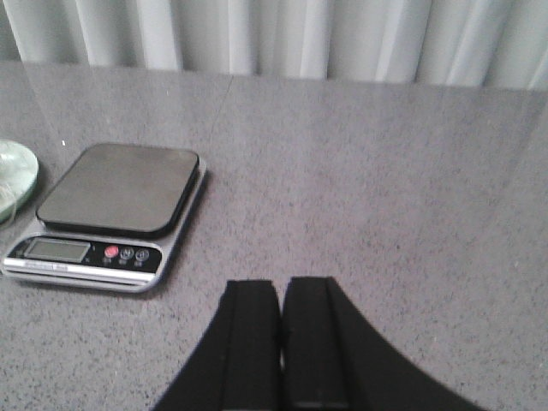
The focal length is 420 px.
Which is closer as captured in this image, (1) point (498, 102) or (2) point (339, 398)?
(2) point (339, 398)

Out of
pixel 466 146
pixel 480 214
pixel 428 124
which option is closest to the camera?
pixel 480 214

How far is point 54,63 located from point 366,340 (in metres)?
0.863

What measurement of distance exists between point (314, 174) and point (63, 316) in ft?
1.037

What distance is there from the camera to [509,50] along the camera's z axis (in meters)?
0.725

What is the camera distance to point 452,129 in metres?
0.629

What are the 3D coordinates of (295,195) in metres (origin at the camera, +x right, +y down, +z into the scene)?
(0.029, 0.000, 0.501)

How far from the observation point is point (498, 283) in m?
0.405

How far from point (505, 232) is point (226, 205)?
30.7 cm

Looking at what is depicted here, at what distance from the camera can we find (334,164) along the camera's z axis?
552mm

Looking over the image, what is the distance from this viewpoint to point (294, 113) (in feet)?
2.166

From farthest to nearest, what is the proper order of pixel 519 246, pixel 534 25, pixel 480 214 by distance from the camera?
pixel 534 25
pixel 480 214
pixel 519 246

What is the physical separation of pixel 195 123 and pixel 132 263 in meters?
0.294

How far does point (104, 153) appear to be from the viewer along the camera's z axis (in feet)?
1.614

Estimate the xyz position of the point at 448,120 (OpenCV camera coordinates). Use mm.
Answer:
(272, -116, 652)

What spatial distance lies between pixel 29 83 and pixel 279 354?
78.8 centimetres

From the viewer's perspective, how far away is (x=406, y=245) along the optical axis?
0.441 meters

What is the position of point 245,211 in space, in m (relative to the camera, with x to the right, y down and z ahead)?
(-0.029, 0.017, 0.476)

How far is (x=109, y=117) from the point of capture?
633 millimetres

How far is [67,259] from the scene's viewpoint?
1.268ft

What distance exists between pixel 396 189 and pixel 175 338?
12.20 inches

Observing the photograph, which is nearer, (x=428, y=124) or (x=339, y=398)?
(x=339, y=398)
